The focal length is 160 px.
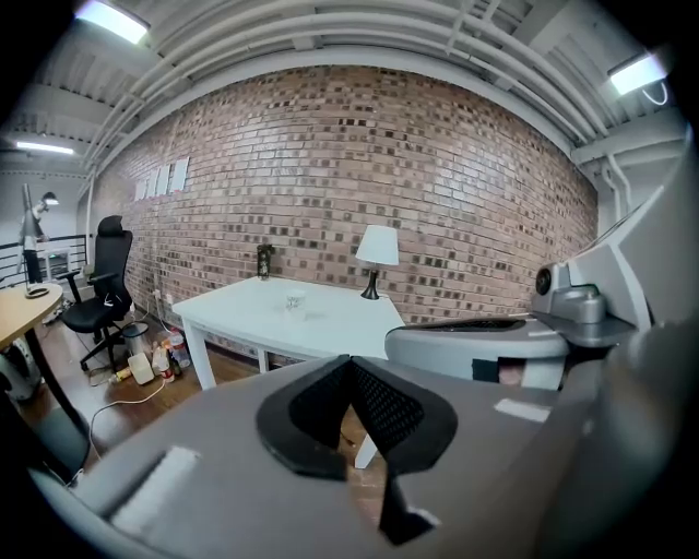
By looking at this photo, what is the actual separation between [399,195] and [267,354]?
141.3 centimetres

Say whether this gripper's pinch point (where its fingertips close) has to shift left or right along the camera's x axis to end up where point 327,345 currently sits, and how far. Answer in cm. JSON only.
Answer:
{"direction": "left", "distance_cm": 6.5}

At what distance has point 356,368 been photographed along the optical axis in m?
0.10

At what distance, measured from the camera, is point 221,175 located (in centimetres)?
88.5

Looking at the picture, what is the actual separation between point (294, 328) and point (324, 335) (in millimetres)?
95

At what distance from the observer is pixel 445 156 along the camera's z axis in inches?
31.79

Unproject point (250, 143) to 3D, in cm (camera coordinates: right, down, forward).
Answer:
(-67.3, -92.0, 83.9)

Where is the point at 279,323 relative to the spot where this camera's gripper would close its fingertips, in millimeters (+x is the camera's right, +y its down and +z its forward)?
(-222, 87, 362)

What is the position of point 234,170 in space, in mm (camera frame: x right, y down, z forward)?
(-789, -737, 878)

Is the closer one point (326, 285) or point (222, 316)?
point (222, 316)

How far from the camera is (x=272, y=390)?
63 millimetres

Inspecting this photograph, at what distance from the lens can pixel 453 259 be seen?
0.92m

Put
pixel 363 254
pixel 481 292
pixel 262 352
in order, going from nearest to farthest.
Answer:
pixel 363 254 < pixel 481 292 < pixel 262 352

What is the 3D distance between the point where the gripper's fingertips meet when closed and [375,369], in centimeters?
2.4

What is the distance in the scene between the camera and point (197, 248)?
0.99m

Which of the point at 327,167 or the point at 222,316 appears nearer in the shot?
the point at 222,316

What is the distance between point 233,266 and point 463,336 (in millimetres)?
1271

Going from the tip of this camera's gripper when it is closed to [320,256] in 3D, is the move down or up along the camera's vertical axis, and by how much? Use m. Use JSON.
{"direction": "up", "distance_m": 0.182}

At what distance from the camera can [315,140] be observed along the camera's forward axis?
0.83 m

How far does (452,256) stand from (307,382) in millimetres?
1087

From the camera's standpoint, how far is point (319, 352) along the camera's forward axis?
15.14 inches

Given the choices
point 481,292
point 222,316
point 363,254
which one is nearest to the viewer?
point 222,316

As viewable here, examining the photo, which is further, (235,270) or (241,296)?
(235,270)

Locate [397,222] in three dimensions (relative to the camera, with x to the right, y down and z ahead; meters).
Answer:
(0.274, -0.320, 0.899)

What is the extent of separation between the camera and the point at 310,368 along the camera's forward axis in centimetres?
8.8

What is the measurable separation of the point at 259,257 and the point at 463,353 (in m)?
1.01

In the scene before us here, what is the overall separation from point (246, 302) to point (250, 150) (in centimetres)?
103.8
